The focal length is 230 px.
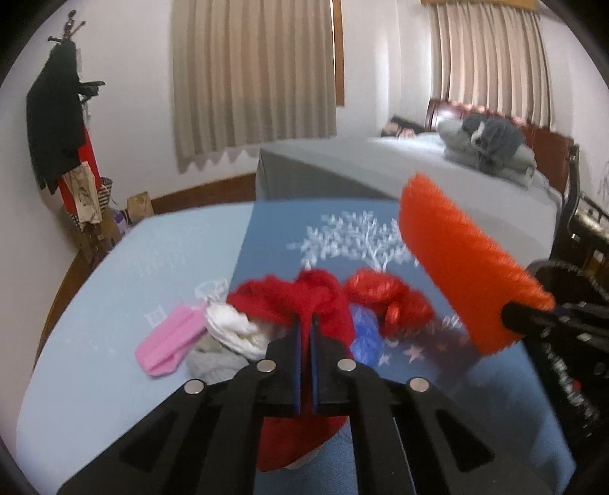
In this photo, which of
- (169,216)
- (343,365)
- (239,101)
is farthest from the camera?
(239,101)

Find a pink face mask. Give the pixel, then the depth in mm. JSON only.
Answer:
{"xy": [168, 343], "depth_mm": 161}

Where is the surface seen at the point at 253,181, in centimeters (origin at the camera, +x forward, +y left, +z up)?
(203.9, 47.1, 71.8)

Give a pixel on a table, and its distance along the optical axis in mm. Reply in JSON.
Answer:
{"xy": [114, 297], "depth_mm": 226}

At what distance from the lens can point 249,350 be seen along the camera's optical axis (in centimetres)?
14.5

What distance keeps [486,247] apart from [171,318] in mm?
254

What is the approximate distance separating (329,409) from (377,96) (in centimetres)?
305.2

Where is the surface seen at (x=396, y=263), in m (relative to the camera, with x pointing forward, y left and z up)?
(0.274, -0.115, -0.005)

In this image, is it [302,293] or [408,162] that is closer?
[302,293]

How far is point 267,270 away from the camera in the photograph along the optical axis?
0.27 m

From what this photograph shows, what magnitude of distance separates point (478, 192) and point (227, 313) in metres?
0.94

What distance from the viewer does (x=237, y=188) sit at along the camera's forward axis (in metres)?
2.00

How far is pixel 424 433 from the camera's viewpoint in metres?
0.04

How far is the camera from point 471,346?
16.6cm

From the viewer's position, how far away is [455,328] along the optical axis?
7.33 inches

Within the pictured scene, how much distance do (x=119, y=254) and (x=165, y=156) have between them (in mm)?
1711

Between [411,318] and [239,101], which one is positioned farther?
[239,101]

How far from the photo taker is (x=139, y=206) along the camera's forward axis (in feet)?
4.97

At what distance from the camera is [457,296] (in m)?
0.14
